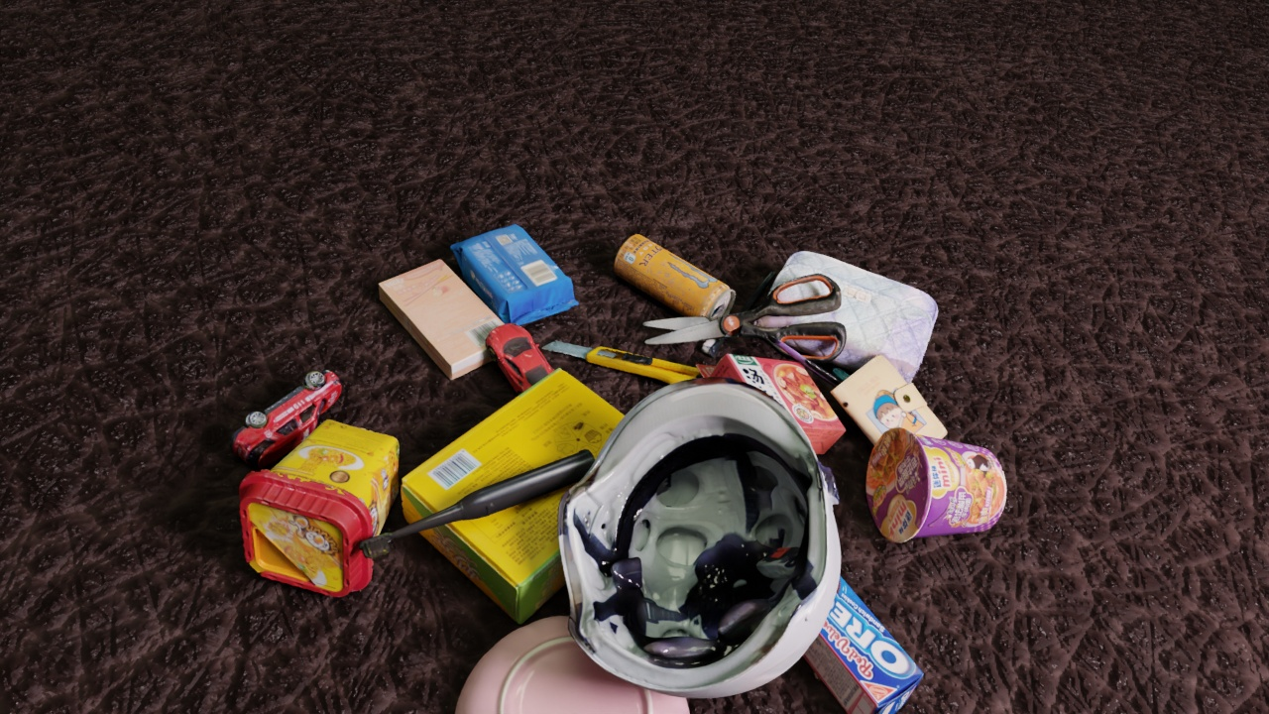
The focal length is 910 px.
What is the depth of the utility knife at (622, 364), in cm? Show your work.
Edges: (545, 345), (694, 377)
Physical span across the view ≈ 17.0 cm
Span in the image = √((694 - 545)² + (377 - 345)²) = 152 px
Depth = focal length × physical span / span in the image = 910 × 17.0 / 152 = 101.8 cm
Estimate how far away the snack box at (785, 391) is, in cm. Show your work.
Edges: (725, 354), (843, 435)
Physical span across the view ≈ 15.1 cm
Span in the image = √((843 - 725)² + (435 - 354)²) = 143 px
Depth = focal length × physical span / span in the image = 910 × 15.1 / 143 = 96.1 cm
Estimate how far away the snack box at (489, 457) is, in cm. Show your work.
Edges: (603, 398), (451, 563)
Physical span across the view ≈ 21.1 cm
Span in the image = √((603 - 451)² + (563 - 398)²) = 224 px
Depth = focal length × physical span / span in the image = 910 × 21.1 / 224 = 85.7 cm
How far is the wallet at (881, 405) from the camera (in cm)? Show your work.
Edges: (875, 355), (942, 438)
Physical span across the view ≈ 11.4 cm
Span in the image = √((942 - 875)² + (438 - 355)²) = 107 px
Depth = focal length × physical span / span in the image = 910 × 11.4 / 107 = 97.0 cm
